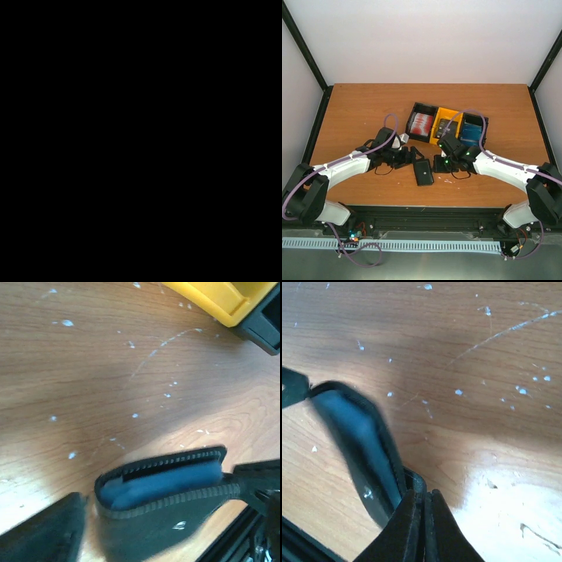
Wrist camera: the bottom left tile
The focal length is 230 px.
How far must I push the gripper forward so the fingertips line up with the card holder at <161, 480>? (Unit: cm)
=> 2.1 centimetres
